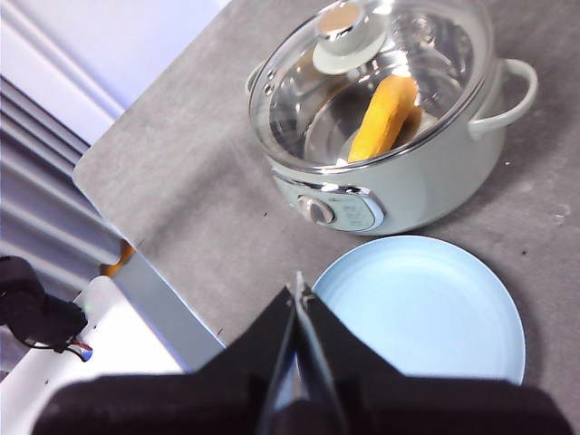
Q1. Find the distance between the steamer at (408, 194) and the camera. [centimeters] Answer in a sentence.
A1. The steamer at (408, 194) appears at a camera distance of 36.3 cm.

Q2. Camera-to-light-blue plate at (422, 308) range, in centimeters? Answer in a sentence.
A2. In camera coordinates, the light-blue plate at (422, 308) has a depth of 38.6 cm.

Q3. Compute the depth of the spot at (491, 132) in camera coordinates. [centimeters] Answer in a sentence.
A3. The z-distance from the camera to the spot at (491, 132) is 35.9 cm.

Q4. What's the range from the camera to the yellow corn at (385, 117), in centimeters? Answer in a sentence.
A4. Relative to the camera, the yellow corn at (385, 117) sits at a depth of 42.0 cm.

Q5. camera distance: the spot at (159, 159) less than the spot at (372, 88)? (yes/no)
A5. no

